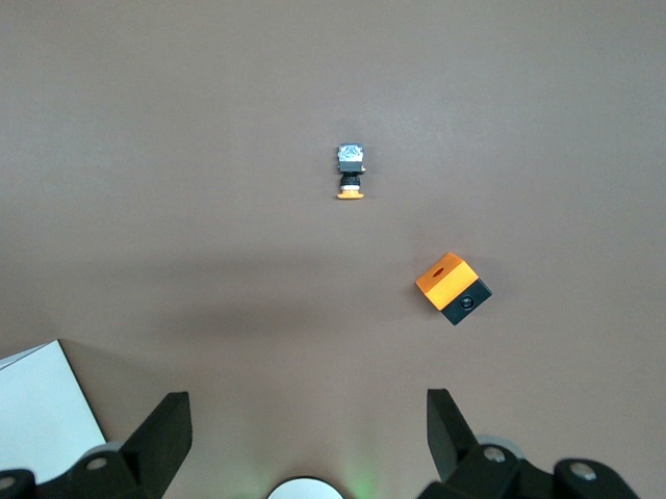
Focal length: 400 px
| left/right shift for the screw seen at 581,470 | 6.9 centimetres right |
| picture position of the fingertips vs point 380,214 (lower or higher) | lower |
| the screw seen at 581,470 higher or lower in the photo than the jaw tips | lower |
